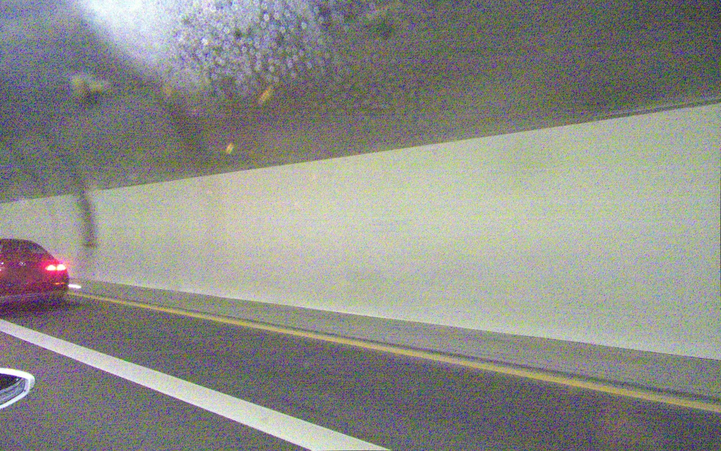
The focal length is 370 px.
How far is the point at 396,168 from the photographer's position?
6718mm

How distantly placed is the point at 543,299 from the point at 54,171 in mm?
16617

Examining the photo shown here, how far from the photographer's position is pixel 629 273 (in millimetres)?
5015

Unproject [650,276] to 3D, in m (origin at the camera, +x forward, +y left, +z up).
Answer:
(4.90, -3.84, -0.56)

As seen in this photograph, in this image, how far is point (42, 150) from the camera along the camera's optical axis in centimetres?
1315

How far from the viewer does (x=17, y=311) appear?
7419 millimetres

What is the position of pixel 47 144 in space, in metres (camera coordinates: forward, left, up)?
(12.74, 10.85, 2.93)

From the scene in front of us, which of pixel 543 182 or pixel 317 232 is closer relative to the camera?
pixel 543 182

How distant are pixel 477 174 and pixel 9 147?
1758 cm

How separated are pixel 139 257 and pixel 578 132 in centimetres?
1203

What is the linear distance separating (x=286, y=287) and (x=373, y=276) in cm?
220

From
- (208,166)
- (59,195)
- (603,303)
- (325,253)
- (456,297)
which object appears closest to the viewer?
(603,303)

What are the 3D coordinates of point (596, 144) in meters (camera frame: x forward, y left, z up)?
(5.12, -3.28, 1.17)

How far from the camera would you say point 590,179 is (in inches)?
207

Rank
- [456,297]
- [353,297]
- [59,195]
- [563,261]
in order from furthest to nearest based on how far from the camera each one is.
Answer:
1. [59,195]
2. [353,297]
3. [456,297]
4. [563,261]

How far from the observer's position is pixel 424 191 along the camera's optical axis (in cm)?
657

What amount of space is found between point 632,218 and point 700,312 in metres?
1.31

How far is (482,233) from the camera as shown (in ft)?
20.0

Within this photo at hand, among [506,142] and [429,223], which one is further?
[429,223]

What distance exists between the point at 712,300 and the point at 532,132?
118 inches

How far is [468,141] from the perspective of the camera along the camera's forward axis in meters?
5.94

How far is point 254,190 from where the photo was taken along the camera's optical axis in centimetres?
878

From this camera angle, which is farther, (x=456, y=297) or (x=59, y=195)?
(x=59, y=195)
